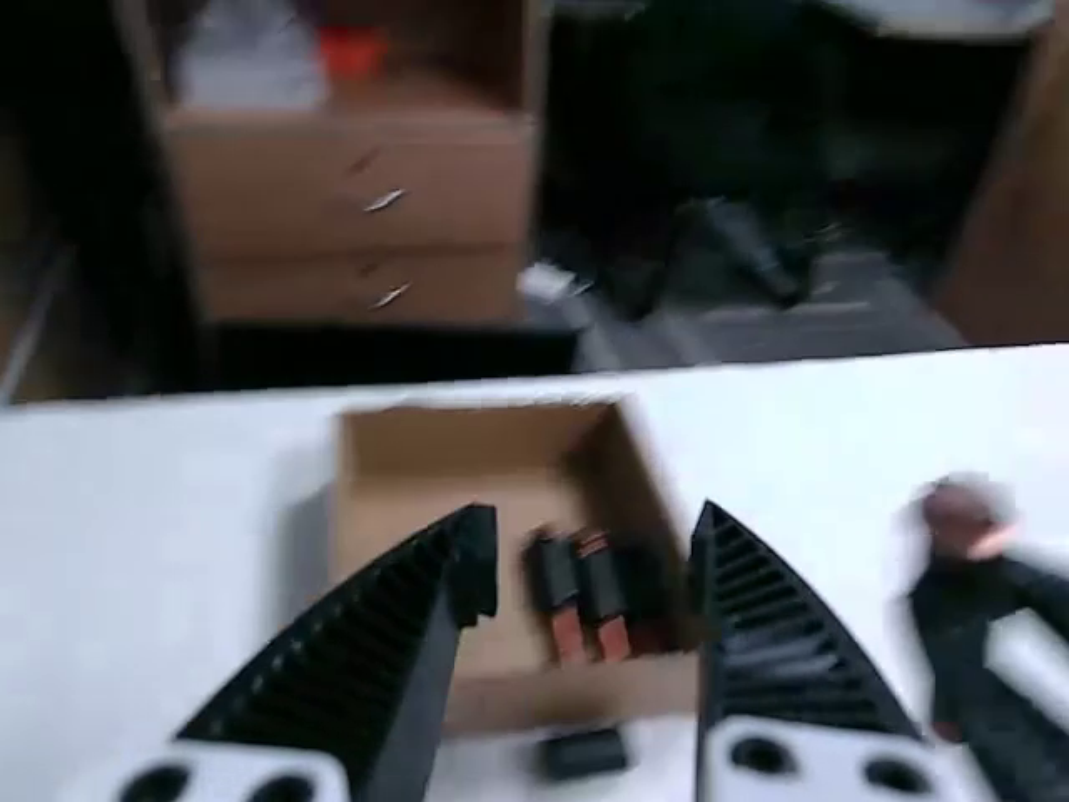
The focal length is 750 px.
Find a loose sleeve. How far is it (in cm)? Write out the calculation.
Location: (585, 752)
Edges: (536, 761), (625, 747)
Span in the image = √((625 − 536)² + (761 − 747)²) = 90 px
True span ≈ 3.6 cm
Distance from the camera = focal length × true span / span in the image = 750 × 3.6 / 90 = 30.0 cm
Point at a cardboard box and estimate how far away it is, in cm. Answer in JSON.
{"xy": [468, 443], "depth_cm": 42.2}
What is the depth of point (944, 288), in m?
2.120
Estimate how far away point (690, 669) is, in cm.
30.5
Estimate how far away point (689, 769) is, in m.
0.313
